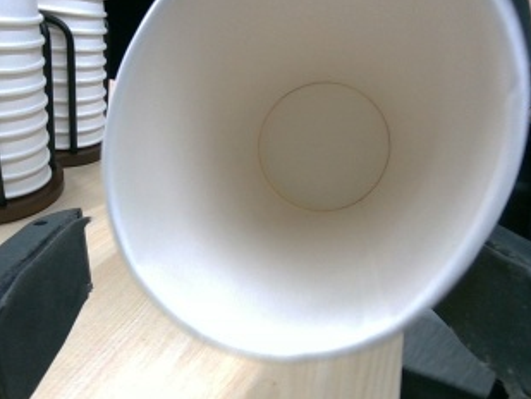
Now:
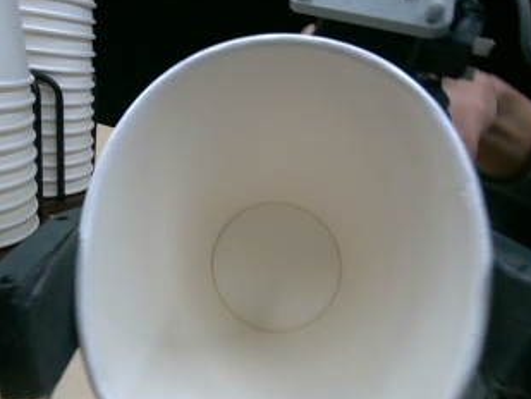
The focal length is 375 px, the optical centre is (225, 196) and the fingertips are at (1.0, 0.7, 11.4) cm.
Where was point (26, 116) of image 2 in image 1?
[36, 58]
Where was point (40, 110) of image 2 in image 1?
[50, 56]
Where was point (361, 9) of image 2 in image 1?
out of view
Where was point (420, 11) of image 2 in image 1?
out of view
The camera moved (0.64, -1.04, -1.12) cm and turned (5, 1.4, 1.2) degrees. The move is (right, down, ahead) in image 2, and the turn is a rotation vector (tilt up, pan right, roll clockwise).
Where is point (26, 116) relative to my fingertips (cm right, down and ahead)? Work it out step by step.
Same point in image 1: (36, 58)
Lens distortion: small
Without the rotation = (36, 58) rotated by (-5, -1.4, -1.2) degrees = (27, 97)
Disparity in y = 97 - 116 = -19 px
Pixels from centre = 97 - 196 = -99 px
Depth = (focal length * move down - pixels from centre * move ahead) / disparity = (375 * (-1.04) - (-99) * (-1.12)) / (-19) = (-390 - 110.88) / (-19) = -500.88 / (-19) = 26.4 cm
Right of the camera = (x - centre x) * depth / focal length = (26 - 225) * 26.4 / 375 = -14.0 cm
Down from the camera = (y - centre y) * depth / focal length = (116 - 196) * 26.4 / 375 = -5.6 cm
From the fingertips = (right, down, depth) - fingertips = (-14.0, -5.6, 26.4) - (1.0, 0.7, 11.4) = (-15.0, -6.3, 15.0) cm
Is that point where the fingertips would close? no
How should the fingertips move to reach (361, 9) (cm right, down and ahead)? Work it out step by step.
Same point in image 1: out of view, so can't triangulate
Depth: about 14.2 cm
Right of the camera = (x - centre x) * depth / focal length = (361 - 225) * 14.2 / 375 = 5.1 cm
Down from the camera = (y - centre y) * depth / focal length = (9 - 196) * 14.2 / 375 = -7.1 cm
From the fingertips = (right, down, depth) - fingertips = (5.1, -7.1, 14.2) - (1.0, 0.7, 11.4) = (4.1, -7.8, 2.8) cm
Is that point where the fingertips would close? no
